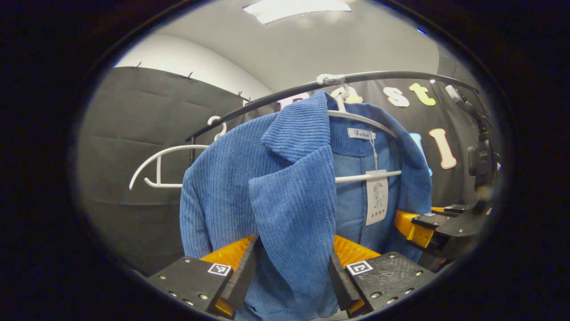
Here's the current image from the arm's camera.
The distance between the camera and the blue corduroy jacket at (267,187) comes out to 11.2 centimetres.
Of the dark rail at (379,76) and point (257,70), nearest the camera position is the dark rail at (379,76).
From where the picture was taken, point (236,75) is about 158.7 centimetres away.
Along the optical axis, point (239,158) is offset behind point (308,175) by 3.0 centimetres.
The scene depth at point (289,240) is 9.5 centimetres.
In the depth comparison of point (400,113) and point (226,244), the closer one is point (226,244).
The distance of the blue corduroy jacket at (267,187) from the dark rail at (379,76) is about 26.8 centimetres.
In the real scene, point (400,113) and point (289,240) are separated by 105.5 centimetres, point to point.
